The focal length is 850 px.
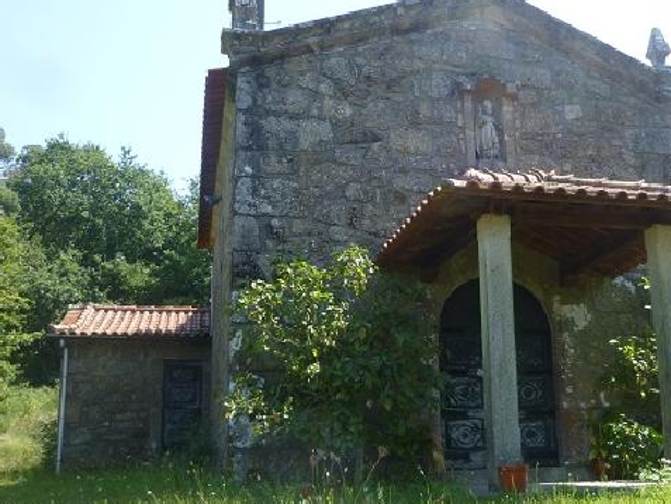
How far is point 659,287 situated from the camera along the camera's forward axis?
7.77 m

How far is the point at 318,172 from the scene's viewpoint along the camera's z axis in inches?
376

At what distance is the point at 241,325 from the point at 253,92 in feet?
8.72

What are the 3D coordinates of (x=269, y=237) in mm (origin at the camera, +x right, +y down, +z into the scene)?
(-709, -160, 9245)

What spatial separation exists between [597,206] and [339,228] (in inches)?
121

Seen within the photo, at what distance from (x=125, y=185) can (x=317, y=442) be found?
98.1 feet

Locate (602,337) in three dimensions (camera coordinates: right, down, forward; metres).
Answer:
(3.09, 0.98, 9.60)

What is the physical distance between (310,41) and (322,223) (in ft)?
6.98

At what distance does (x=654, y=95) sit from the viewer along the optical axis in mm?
10506

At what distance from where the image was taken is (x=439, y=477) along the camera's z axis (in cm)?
850

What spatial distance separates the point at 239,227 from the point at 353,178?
4.75ft

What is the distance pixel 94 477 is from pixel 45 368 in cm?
1889

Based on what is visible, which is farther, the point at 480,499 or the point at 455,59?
the point at 455,59

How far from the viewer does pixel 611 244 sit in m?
8.74

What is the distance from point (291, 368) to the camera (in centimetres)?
807

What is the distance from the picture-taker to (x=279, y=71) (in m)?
9.73

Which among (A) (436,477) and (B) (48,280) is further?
(B) (48,280)

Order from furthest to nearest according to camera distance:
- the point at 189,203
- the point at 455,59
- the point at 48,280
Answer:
the point at 189,203
the point at 48,280
the point at 455,59

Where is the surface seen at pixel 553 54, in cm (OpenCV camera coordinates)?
(275, -250, 1054)

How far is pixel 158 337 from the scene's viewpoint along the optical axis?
548 inches

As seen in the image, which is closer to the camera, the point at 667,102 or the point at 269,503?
the point at 269,503

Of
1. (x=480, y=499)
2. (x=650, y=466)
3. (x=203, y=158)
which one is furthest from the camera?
(x=203, y=158)

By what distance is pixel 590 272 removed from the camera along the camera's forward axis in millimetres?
9654
